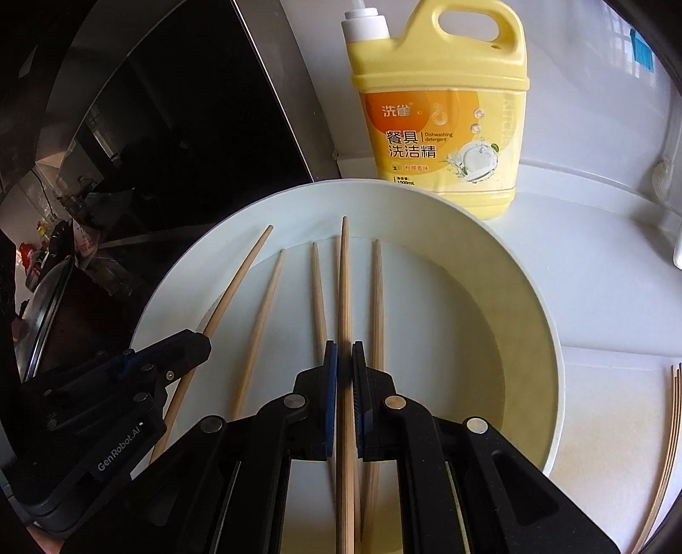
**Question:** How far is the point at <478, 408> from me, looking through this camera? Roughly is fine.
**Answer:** 0.13 m

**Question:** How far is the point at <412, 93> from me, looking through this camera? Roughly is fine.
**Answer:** 0.14 m

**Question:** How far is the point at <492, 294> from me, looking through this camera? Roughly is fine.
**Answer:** 0.15 m

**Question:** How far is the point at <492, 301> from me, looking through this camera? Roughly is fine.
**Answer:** 0.15 m

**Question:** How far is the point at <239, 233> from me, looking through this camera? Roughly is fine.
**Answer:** 0.22 m

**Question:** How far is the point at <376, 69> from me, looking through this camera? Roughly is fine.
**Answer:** 0.13 m

